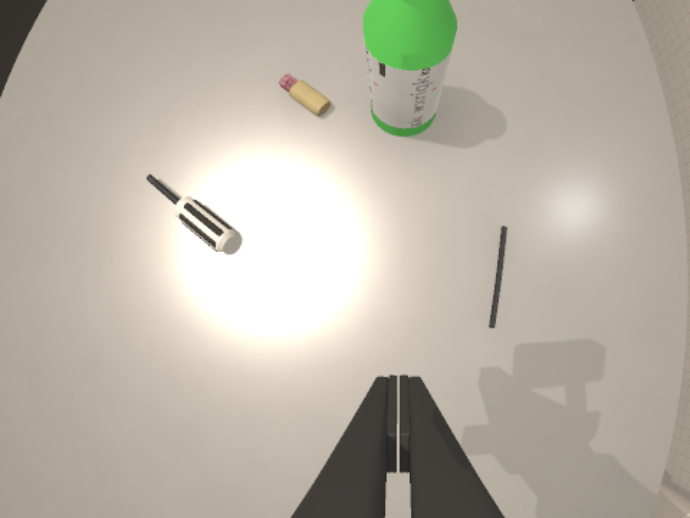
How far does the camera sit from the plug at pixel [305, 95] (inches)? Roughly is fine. 11 in.
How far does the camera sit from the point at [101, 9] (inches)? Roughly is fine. 13 in.
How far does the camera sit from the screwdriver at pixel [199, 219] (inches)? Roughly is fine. 10 in.
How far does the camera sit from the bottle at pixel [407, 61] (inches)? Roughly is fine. 7 in.
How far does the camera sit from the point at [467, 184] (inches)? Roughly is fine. 10 in.
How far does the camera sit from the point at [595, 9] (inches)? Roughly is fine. 10 in.
